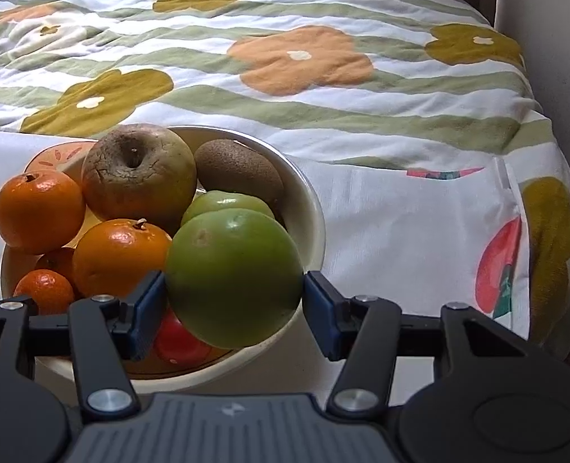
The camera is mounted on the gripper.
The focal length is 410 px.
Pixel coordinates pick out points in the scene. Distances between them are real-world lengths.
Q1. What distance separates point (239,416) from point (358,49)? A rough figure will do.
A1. about 85 cm

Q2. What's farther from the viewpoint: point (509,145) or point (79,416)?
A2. point (509,145)

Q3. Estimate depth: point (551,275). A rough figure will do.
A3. about 46 cm

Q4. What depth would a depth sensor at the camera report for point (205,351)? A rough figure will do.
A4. about 20 cm

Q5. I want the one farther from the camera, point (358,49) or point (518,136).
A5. point (358,49)

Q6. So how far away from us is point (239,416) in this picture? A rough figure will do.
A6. about 6 cm

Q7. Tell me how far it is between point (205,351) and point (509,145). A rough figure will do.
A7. about 58 cm

